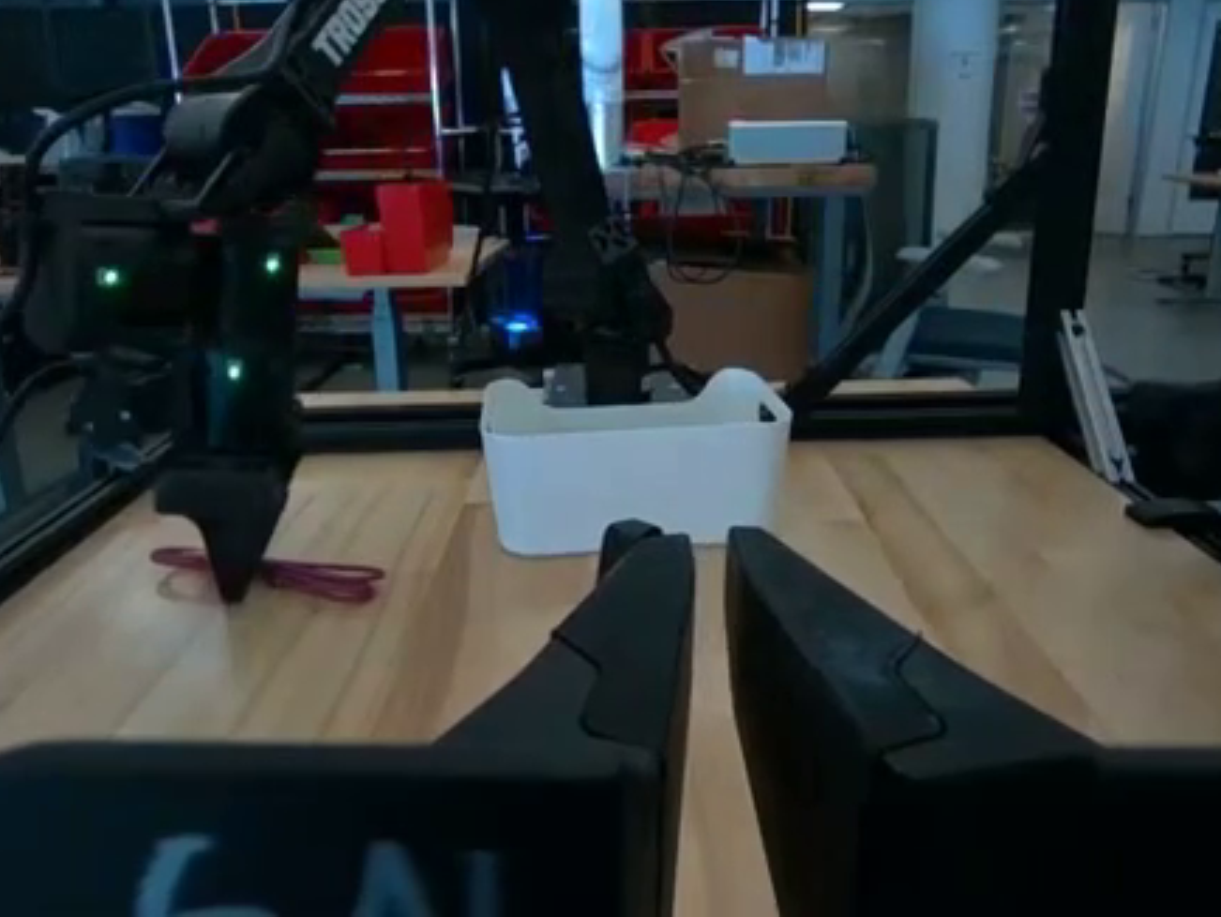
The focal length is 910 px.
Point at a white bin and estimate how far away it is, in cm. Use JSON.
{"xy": [673, 465], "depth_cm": 55.5}
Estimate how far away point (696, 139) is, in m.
2.621
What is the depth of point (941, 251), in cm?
73.8
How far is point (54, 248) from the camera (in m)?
0.413
